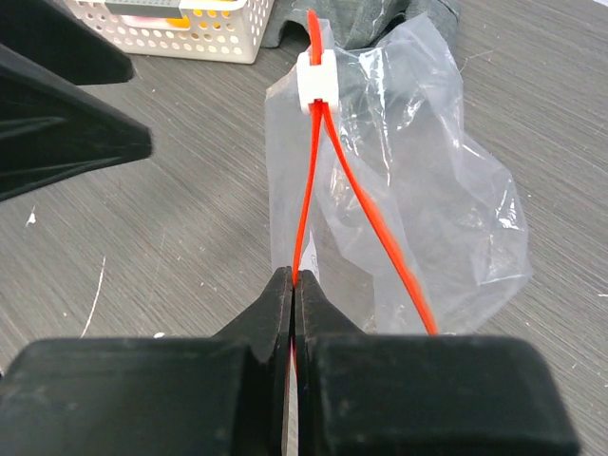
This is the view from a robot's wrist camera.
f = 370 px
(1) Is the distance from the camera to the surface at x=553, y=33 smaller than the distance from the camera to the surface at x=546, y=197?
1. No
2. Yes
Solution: 1. No
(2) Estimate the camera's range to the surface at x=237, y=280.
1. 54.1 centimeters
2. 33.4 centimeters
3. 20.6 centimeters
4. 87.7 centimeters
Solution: 2. 33.4 centimeters
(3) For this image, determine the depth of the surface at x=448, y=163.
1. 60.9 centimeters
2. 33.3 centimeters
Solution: 2. 33.3 centimeters
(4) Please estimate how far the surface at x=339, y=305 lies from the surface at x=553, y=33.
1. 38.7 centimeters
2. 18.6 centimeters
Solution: 1. 38.7 centimeters
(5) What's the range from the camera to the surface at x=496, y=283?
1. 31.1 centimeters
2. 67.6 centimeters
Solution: 1. 31.1 centimeters
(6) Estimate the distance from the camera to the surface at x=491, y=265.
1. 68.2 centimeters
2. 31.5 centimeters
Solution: 2. 31.5 centimeters
